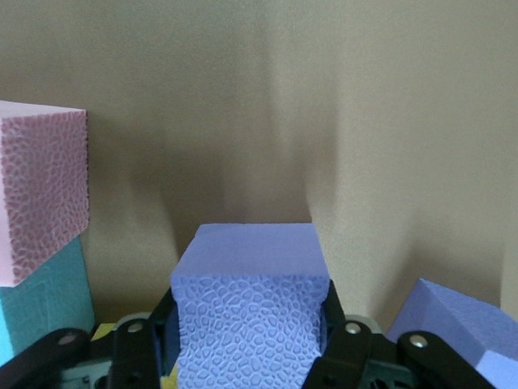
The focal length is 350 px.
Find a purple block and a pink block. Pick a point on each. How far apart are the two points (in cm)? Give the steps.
Purple block: at (249, 282), depth ≈ 13.2 cm
Pink block: at (34, 143), depth ≈ 12.8 cm
Gap in the image plane ≈ 9.5 cm
Depth gap = 13.2 - 12.8 = 0.4 cm
Total distance = √(gap in the image plane² + depth gap²) = √(9.5² + 0.4²) = 9.5 cm
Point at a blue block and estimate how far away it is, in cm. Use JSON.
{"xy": [52, 301], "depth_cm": 15.2}
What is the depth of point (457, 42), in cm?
17.2
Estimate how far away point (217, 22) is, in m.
0.161
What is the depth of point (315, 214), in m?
0.187
